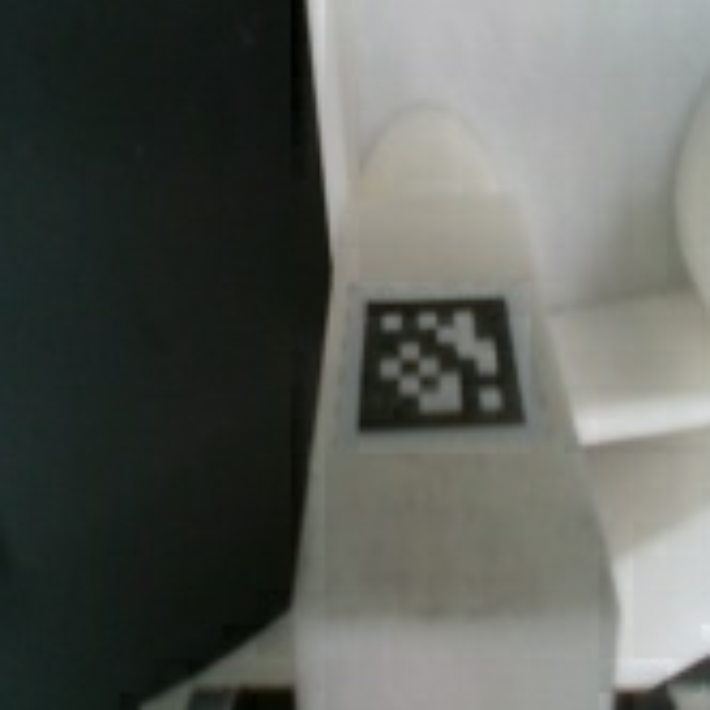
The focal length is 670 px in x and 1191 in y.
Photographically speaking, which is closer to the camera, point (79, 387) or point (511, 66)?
point (511, 66)

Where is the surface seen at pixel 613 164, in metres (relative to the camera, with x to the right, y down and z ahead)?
(0.055, -0.023, 0.141)

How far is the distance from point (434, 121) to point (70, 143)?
7.7 cm

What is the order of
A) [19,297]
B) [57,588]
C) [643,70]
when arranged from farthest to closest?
[57,588] → [19,297] → [643,70]

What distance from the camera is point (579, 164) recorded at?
0.142 metres

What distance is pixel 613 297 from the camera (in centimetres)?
14.7

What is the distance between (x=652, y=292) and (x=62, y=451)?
0.139 meters

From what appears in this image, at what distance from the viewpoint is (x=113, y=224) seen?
15.3 centimetres

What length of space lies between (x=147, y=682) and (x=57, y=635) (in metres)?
0.024

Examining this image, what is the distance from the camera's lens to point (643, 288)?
14.6 cm

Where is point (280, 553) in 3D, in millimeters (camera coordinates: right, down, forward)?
(-19, 28, 172)

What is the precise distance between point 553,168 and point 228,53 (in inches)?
2.73

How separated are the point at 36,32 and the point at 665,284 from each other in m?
0.136

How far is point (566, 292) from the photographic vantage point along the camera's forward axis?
148 millimetres

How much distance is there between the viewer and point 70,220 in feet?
0.502

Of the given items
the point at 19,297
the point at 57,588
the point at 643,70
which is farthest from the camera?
the point at 57,588

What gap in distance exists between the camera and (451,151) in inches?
5.42

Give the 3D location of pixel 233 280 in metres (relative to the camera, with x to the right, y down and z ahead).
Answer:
(-0.027, -0.009, 0.154)

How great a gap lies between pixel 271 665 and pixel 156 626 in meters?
0.031

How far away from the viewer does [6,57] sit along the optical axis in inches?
5.71

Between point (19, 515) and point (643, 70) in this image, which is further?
point (19, 515)

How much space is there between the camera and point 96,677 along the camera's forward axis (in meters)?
0.186

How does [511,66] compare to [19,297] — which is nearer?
[511,66]
